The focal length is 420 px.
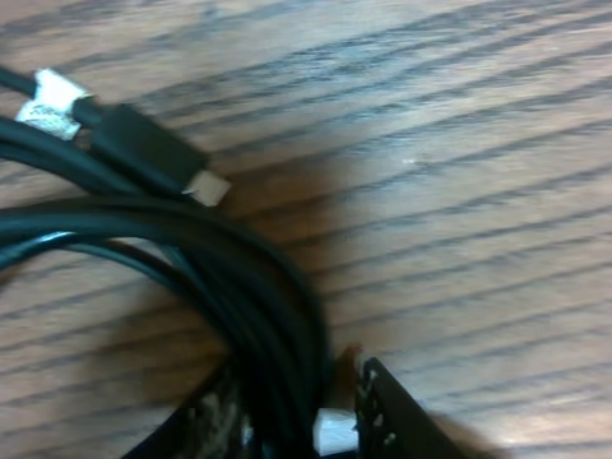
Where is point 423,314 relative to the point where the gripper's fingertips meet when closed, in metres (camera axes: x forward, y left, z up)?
(0.003, -0.029, 0.014)

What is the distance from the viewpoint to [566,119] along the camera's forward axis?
0.094 metres

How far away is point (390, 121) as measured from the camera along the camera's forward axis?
92 millimetres

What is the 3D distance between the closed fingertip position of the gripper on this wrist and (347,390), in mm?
12

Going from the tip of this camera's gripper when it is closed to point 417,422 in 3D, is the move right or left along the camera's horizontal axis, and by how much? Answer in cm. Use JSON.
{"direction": "right", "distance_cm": 1.8}

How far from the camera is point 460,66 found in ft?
0.299

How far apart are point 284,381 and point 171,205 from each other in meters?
0.046

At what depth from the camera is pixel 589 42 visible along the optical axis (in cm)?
9.2

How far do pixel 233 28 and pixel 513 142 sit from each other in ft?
0.219

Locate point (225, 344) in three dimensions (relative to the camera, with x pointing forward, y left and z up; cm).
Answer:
(9.5, 1.9, -2.7)

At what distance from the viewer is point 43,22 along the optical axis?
0.280 feet

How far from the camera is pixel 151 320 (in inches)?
3.71

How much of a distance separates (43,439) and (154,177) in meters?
0.068

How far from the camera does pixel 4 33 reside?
8.5 cm

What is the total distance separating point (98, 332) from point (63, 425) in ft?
0.081

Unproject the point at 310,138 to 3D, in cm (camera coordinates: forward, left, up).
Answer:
(9.1, -0.1, 2.0)

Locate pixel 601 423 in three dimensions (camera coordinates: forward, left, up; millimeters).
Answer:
(104, -75, -49)

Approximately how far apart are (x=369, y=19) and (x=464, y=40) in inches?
0.85

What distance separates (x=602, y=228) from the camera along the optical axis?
97mm

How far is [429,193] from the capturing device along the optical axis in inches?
3.70

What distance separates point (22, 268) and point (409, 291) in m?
0.088
